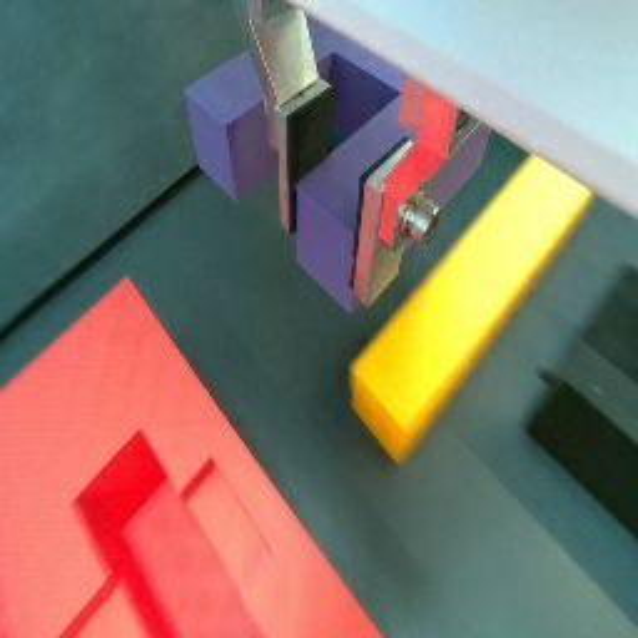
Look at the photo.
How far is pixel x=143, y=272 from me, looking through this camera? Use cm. About 28.4 cm.
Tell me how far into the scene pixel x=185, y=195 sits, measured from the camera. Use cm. About 31.4 cm.
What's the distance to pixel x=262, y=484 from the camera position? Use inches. About 6.4 in.
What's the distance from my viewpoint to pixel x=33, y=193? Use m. About 0.264 m.
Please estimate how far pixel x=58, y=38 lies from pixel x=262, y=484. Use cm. About 26.8 cm.
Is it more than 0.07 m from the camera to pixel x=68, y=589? Yes.
